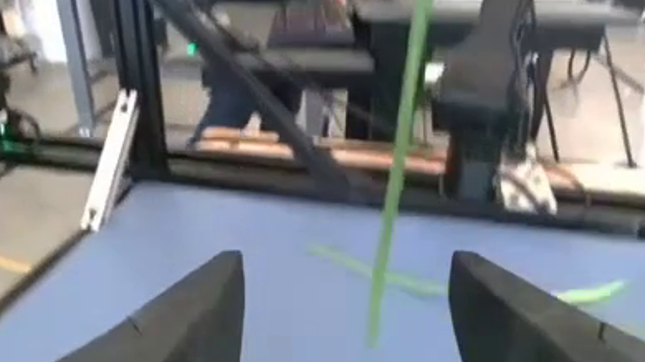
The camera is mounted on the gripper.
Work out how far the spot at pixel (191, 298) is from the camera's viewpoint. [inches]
approximately 3.2 inches

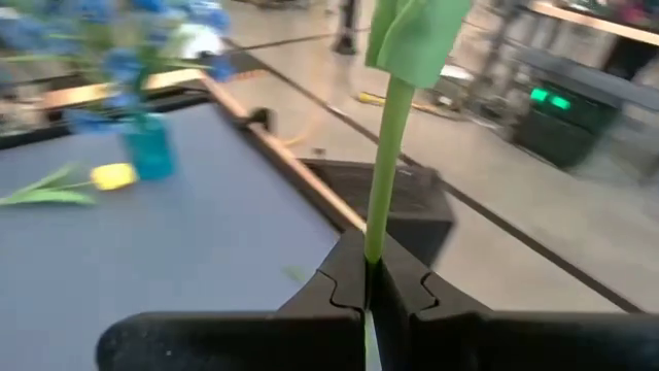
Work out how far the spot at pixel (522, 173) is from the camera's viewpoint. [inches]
approximately 84.2 inches

